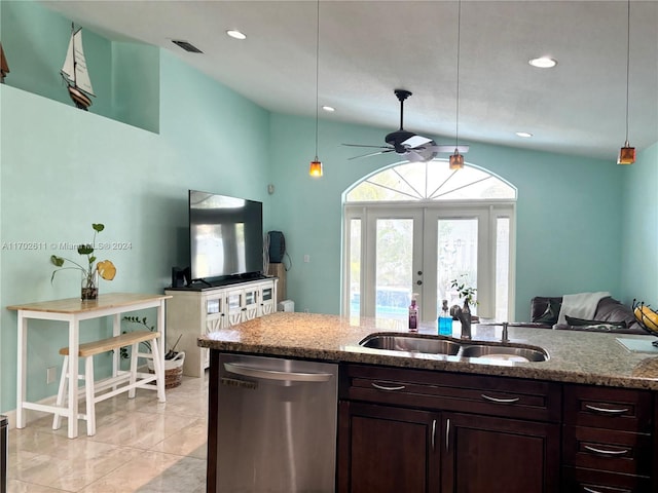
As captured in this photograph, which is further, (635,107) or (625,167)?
(625,167)

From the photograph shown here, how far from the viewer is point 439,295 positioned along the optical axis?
699 centimetres

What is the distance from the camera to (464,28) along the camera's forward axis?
9.80 ft

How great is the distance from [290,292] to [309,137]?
233 cm

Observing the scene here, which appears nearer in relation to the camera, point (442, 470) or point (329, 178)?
point (442, 470)

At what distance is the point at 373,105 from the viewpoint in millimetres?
5660

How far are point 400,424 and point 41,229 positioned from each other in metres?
3.22

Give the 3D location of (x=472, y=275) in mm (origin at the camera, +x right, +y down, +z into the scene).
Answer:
(1965, 401, 6844)

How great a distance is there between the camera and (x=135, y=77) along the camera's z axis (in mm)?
5125

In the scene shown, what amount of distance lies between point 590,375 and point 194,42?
428 centimetres

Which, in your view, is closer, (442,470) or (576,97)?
(442,470)

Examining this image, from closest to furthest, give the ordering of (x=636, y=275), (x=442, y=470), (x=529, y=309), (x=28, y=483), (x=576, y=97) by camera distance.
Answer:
1. (x=442, y=470)
2. (x=28, y=483)
3. (x=576, y=97)
4. (x=636, y=275)
5. (x=529, y=309)

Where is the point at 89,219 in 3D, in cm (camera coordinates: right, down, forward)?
(-209, -24, 436)

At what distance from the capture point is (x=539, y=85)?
3758 mm

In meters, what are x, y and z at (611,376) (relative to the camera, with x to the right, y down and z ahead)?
(1.07, 0.49, 1.90)

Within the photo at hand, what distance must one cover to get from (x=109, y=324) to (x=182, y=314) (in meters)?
0.73

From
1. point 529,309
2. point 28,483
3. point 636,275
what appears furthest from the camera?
point 529,309

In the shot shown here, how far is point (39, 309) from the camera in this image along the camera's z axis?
3.50m

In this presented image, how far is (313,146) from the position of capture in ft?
24.2

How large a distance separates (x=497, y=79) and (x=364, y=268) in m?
3.95

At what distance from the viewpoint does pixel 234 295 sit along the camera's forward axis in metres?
5.63

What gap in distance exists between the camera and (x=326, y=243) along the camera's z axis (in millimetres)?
7348

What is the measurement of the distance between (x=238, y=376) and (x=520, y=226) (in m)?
5.20
